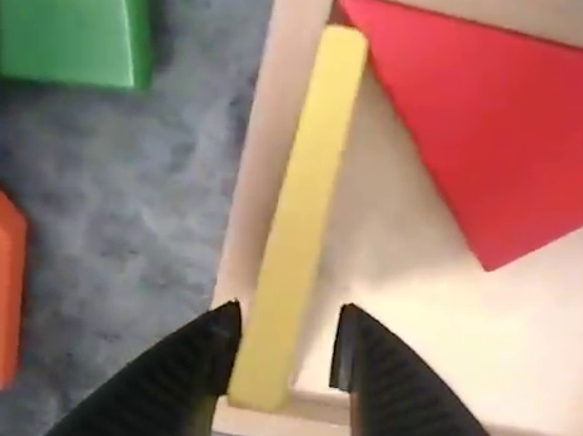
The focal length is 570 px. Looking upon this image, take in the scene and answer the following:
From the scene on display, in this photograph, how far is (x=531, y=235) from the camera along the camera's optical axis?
13.5 centimetres

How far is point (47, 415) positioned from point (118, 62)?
0.110m

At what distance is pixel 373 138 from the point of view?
12.9 centimetres

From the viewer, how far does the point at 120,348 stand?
158mm

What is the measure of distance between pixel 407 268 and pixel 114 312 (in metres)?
0.079

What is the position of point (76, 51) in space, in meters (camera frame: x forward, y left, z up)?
(0.120, 0.045, 0.035)

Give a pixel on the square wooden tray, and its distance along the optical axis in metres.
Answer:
[268, 181], 0.130 metres

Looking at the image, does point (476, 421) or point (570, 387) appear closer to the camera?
point (476, 421)

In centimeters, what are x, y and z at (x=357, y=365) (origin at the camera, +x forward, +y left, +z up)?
(11.1, -1.3, -2.9)

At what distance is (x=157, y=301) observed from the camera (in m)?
0.152

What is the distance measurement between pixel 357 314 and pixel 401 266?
2.3cm

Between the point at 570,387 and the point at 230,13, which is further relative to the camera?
the point at 570,387

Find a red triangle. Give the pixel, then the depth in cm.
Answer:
(519, 132), 12.6 cm

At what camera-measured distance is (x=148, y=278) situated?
149mm

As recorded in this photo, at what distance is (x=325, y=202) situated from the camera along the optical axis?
0.118 meters

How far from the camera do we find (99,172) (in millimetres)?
139

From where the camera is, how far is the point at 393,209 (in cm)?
13.7

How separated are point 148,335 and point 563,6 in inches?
4.95
